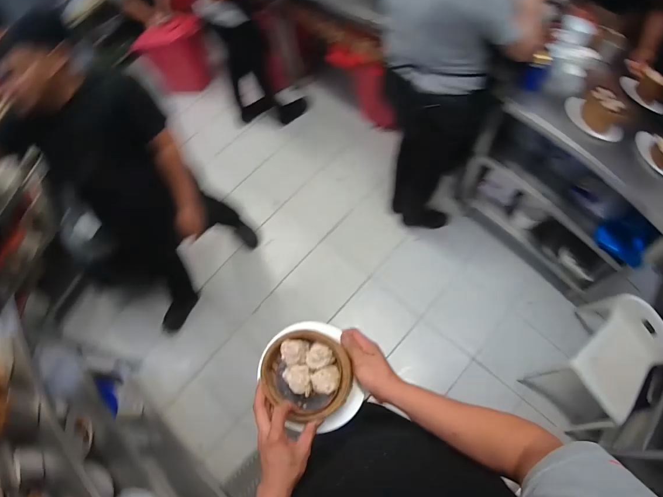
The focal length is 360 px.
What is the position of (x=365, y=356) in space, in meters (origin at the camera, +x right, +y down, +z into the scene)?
(0.053, 0.172, 0.554)

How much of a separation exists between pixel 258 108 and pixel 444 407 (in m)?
1.897

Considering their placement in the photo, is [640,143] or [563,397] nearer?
[640,143]

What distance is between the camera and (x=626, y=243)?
2.979 feet

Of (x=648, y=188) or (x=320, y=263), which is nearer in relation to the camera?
(x=648, y=188)

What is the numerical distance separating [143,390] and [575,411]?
1875mm

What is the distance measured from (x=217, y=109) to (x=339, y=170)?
0.802 meters

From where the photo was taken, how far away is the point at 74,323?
1.451 m

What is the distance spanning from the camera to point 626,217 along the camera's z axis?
904mm

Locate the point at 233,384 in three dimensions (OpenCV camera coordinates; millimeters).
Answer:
(-424, 570, 1408)

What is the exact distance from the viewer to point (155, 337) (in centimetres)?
148.1

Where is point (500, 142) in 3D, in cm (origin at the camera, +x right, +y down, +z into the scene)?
(65.6, -43.2, 126.1)

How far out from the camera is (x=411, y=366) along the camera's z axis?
148.2 cm

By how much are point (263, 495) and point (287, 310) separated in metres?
1.184

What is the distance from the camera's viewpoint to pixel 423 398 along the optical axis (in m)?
0.488

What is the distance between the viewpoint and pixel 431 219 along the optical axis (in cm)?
155.9

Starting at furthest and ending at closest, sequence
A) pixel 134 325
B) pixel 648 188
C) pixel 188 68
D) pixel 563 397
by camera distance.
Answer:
pixel 188 68, pixel 134 325, pixel 563 397, pixel 648 188

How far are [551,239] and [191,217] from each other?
1.397m

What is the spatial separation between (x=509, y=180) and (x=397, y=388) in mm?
1122

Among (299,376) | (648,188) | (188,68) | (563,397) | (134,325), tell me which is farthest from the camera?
(188,68)

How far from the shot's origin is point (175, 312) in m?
1.537

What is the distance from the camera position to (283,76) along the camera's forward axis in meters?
1.843
